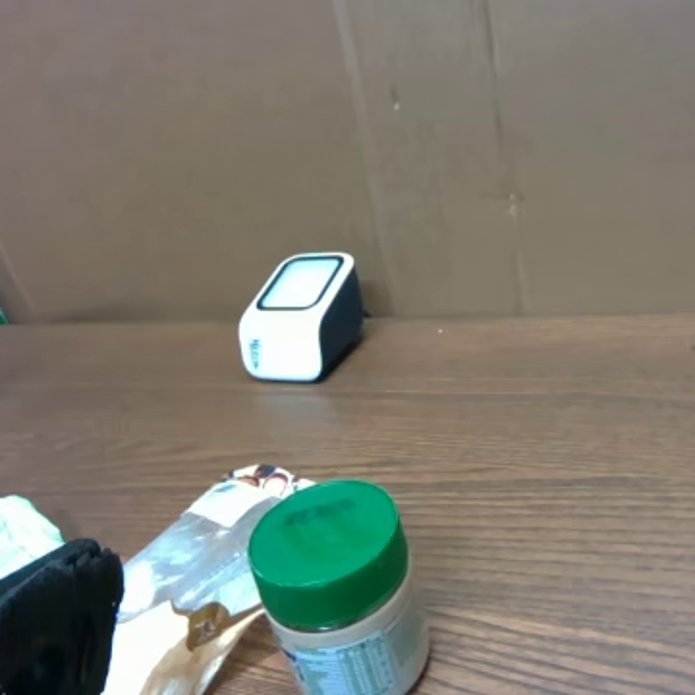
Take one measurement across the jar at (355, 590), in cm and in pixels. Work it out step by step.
Real size ~ 6.1 cm
Endpoints: (266, 612), (413, 576)
Size in the image = sqrt((413 - 266)**2 + (612 - 576)**2) = 151 px
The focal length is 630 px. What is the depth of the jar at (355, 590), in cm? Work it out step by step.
Depth = focal length * real size / size in the image = 630 * 6.1 / 151 = 25.5 cm
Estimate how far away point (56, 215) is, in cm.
82.1
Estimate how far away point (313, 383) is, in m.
0.583
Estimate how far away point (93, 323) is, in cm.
86.7
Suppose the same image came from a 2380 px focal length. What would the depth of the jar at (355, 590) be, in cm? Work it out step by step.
Depth = focal length * real size / size in the image = 2380 * 6.1 / 151 = 96.1 cm
